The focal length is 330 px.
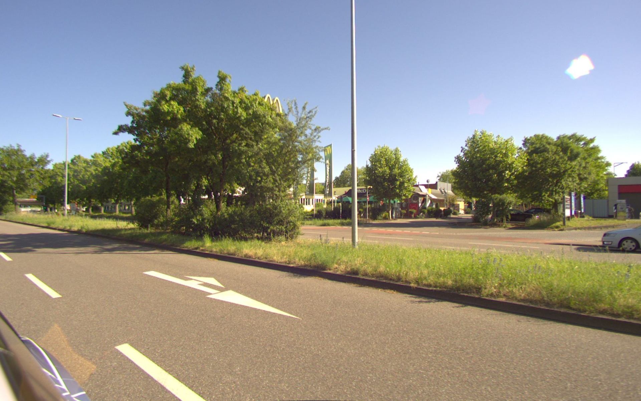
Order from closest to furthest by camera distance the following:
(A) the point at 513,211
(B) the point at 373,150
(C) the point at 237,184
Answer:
(C) the point at 237,184
(A) the point at 513,211
(B) the point at 373,150

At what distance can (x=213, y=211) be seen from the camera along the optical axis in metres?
13.5

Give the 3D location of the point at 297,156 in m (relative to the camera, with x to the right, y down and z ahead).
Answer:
(-0.65, -1.56, 12.39)

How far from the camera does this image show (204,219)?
13.1m

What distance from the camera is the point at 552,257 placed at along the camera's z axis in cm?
650

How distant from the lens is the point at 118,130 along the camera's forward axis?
15460 millimetres

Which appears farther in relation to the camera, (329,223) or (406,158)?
(406,158)

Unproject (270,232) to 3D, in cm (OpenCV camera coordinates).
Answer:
(-161, 114, 1191)

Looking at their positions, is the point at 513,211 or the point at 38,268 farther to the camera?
the point at 513,211

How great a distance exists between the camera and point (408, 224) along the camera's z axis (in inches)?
1161

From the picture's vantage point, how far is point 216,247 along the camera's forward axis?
9.81 metres

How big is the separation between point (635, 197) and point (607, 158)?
10.4 m

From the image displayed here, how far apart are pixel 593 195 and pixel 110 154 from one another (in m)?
87.7

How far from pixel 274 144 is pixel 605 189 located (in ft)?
170

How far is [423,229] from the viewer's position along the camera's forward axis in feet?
84.3

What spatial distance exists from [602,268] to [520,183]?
2731 centimetres

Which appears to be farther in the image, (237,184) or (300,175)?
(237,184)

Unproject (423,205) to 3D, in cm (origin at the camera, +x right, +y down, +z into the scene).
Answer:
(1398, 81, 4328)

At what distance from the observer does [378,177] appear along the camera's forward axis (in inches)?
1360

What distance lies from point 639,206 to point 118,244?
155 ft

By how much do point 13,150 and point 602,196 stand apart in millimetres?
79625

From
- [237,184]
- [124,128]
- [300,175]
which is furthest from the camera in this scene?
[124,128]

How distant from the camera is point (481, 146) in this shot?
28.7 metres
